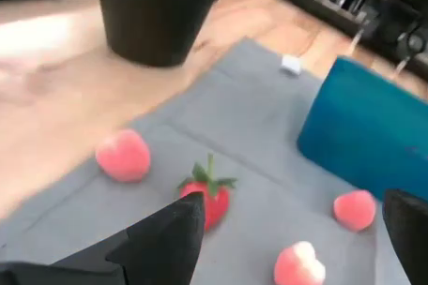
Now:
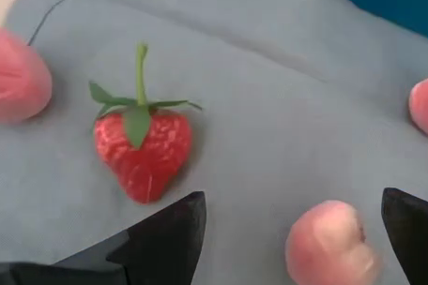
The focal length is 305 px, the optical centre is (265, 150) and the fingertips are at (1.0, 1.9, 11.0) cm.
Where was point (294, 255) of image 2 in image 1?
[280, 267]
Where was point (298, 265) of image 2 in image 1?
[282, 273]
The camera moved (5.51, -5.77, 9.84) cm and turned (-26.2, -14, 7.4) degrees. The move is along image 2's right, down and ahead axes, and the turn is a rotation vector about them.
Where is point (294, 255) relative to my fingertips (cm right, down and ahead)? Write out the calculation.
Match in image 1: (280, 267)
Lens distortion: small
Corrected for the turn = (280, 267) rotated by (26.2, 14, -7.4) degrees = (361, 116)
Disparity in y = 116 - 255 = -139 px
Pixels from centre = 116 - 150 = -34 px
Depth = (focal length · move down - pixels from centre · move ahead) / disparity = (305 · (-5.77) - (-34) · 9.84) / (-139) = (-1759.85 - (-334.56)) / (-139) = -1425.29 / (-139) = 10.3 cm
Right of the camera = (x - centre x) · depth / focal length = (294 - 265) · 10.3 / 305 = 1.0 cm
Down from the camera = (y - centre y) · depth / focal length = (255 - 150) · 10.3 / 305 = 3.5 cm
Offset = (right, down, depth) - fingertips = (1.0, 3.5, 10.3) - (1.0, 1.9, 11.0) = (0.0, 1.6, -0.7) cm
Between the fingers? maybe
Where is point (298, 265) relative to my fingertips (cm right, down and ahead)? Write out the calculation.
Match in image 1: (282, 273)
Lens distortion: small
Corrected for the turn = (282, 273) rotated by (26.2, 14, -7.4) degrees = (363, 121)
Disparity in y = 121 - 265 = -144 px
Pixels from centre = 121 - 150 = -29 px
Depth = (focal length · move down - pixels from centre · move ahead) / disparity = (305 · (-5.77) - (-29) · 9.84) / (-144) = (-1759.85 - (-285.36)) / (-144) = -1474.49 / (-144) = 10.2 cm
Right of the camera = (x - centre x) · depth / focal length = (298 - 265) · 10.2 / 305 = 1.1 cm
Down from the camera = (y - centre y) · depth / focal length = (265 - 150) · 10.2 / 305 = 3.8 cm
Offset = (right, down, depth) - fingertips = (1.1, 3.8, 10.2) - (1.0, 1.9, 11.0) = (0.1, 1.9, -0.8) cm
Between the fingers? maybe
